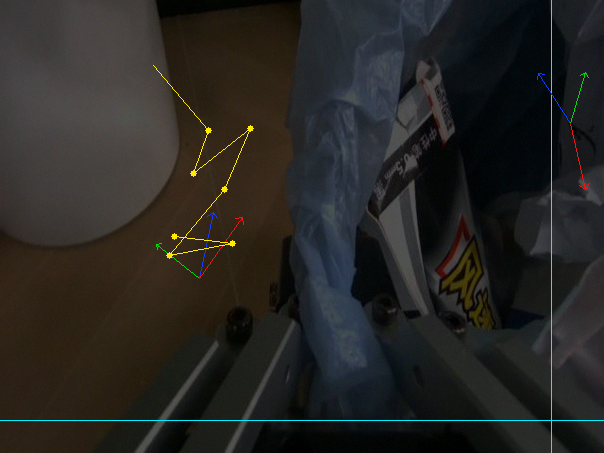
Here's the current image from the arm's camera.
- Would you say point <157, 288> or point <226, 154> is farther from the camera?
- Point <226, 154>.
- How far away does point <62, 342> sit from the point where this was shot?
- 45.9cm.
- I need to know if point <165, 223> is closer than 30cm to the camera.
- Nope.
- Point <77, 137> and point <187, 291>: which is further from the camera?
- Point <187, 291>.
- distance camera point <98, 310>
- 48.6cm.
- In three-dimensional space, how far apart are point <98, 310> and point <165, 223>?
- 15.0cm.
